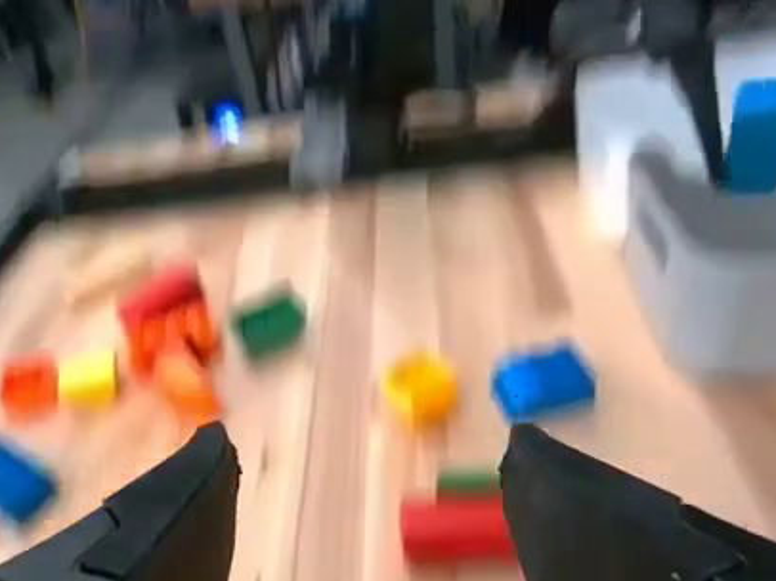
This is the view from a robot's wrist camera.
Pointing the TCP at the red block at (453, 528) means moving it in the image down.
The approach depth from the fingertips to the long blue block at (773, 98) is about twenty-one centimetres.
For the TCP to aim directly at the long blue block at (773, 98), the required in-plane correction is twenty centimetres to the right and seven centimetres up.
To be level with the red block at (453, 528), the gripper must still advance thirteen centimetres.
